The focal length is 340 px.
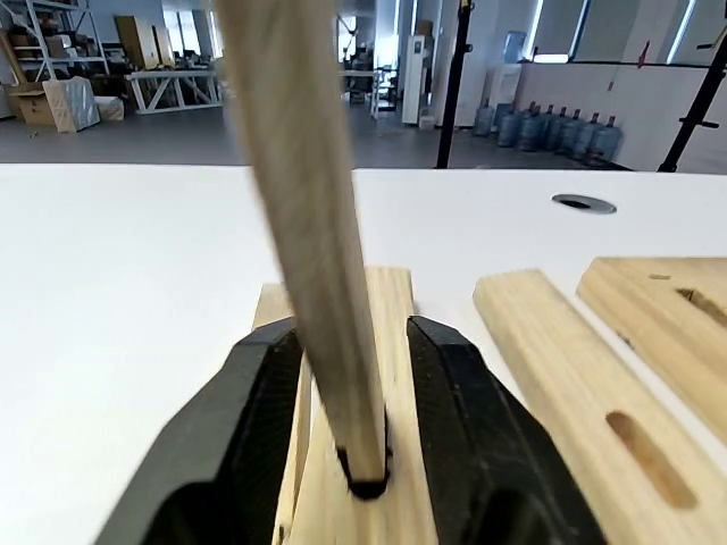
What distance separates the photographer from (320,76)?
55mm

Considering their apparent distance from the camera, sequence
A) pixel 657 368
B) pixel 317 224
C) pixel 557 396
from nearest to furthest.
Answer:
pixel 317 224
pixel 557 396
pixel 657 368

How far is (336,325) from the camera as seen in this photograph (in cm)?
6.9

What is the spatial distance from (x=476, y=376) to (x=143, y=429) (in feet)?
0.418

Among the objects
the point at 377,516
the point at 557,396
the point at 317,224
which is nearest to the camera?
the point at 317,224

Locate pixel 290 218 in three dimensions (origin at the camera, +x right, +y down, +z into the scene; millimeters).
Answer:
(-13, -14, 62)

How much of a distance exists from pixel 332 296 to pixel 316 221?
0.015 m

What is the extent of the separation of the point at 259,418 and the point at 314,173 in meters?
0.044

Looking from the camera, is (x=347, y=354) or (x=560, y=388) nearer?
(x=347, y=354)

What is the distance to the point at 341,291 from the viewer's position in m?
0.067

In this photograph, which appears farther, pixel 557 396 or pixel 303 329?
pixel 557 396

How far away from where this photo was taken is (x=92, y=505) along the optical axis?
0.107m

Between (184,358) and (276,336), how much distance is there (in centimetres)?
10.7

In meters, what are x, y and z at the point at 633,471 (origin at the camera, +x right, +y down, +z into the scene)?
(0.075, 0.048, 0.095)

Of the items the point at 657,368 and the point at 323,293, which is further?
the point at 657,368

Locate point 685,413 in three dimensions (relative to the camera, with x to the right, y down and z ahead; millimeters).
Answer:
(124, 45, 132)

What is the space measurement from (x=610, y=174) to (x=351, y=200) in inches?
20.73

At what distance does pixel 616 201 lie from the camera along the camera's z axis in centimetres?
36.6

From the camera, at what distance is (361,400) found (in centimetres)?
8.0

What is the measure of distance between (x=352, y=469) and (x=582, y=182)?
18.25 inches

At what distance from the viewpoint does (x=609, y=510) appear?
90 mm

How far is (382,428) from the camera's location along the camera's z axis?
0.296ft

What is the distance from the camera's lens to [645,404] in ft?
0.369
